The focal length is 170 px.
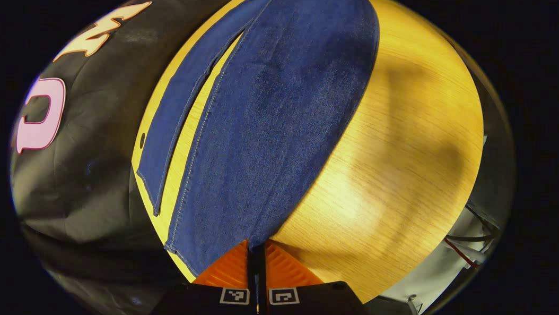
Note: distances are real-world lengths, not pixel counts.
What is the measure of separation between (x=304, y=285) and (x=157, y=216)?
0.369 meters

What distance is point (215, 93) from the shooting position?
0.209m

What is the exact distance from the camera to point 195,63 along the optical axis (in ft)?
0.957

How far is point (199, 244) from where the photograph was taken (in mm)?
178

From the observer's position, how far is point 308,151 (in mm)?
126

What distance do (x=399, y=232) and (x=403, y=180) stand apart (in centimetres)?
3.9

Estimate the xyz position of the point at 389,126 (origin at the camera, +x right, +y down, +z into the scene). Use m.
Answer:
(0.076, -0.026, 0.098)

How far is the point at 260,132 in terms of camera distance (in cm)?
15.4

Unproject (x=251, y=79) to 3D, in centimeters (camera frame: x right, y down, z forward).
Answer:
(-2.8, -9.9, 17.0)

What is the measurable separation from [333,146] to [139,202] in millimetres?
893

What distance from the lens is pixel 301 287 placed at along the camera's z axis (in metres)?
0.060

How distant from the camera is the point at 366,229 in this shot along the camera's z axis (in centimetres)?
9.5

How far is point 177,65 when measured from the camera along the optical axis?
37.6cm

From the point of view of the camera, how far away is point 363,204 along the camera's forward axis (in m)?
0.100

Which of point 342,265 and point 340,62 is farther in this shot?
point 340,62

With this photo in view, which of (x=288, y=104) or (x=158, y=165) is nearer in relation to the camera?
(x=288, y=104)

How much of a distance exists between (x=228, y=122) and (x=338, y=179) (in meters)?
0.135

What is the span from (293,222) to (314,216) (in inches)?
0.76

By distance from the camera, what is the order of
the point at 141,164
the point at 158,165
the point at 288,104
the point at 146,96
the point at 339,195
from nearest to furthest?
the point at 339,195 < the point at 288,104 < the point at 158,165 < the point at 141,164 < the point at 146,96

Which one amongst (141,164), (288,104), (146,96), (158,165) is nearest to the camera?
(288,104)

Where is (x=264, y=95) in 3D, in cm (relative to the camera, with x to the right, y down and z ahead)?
(-1.3, -6.9, 15.6)

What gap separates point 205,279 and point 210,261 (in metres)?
0.122
